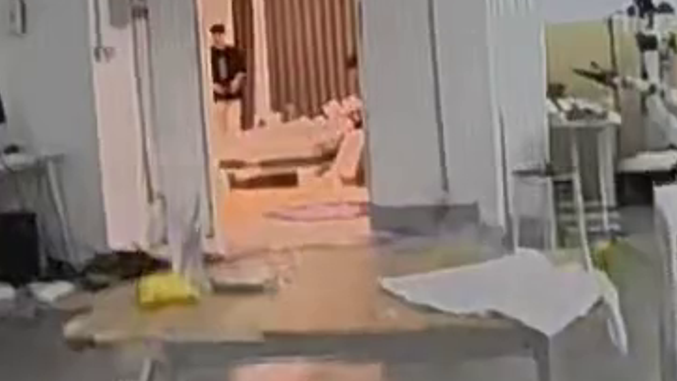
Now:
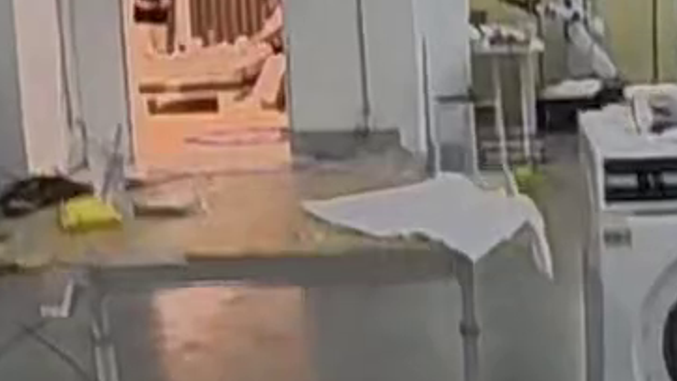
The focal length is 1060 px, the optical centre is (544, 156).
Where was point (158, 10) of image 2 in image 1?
[236, 86]
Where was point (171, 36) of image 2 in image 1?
[250, 112]
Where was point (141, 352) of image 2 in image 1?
out of view
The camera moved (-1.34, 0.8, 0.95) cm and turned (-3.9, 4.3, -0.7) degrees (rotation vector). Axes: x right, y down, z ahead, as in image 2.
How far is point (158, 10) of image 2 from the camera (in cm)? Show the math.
Match in image 1: (236, 86)
Lens distortion: too large to triangulate
Depth ≈ 698.0 cm
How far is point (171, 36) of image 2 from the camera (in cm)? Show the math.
Match in image 1: (250, 112)
Lens distortion: too large to triangulate
Depth ≈ 700.6 cm
